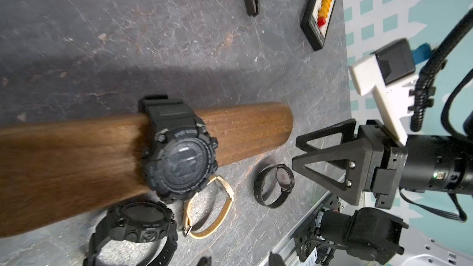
Operator: How long is the watch at (179,158) please?
1) 0.030m 2) 0.014m 3) 0.066m
Robot: 3) 0.066m
Operator: Tell me the width of the watch at (179,158) in the real world.
1) 0.046m 2) 0.022m
Robot: 1) 0.046m
